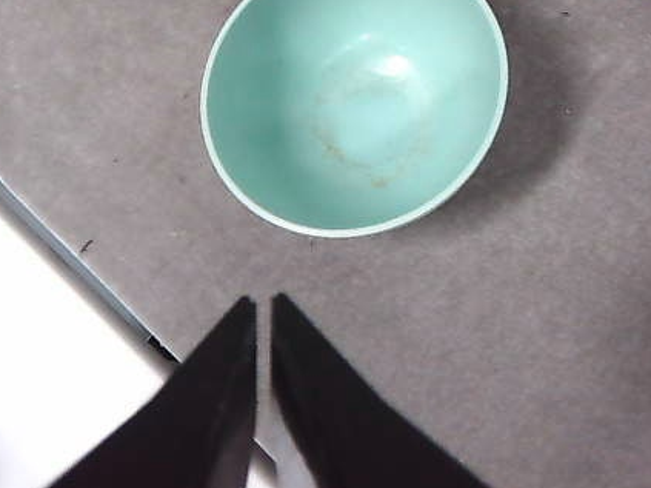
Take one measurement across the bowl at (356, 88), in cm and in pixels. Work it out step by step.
Actual size ≈ 12.1 cm
Edge pixels: (202, 90), (507, 90)
Apparent size = 507 − 202 = 305 px
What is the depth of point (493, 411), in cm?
26.8
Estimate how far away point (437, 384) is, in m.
0.28
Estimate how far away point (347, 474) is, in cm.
7.0
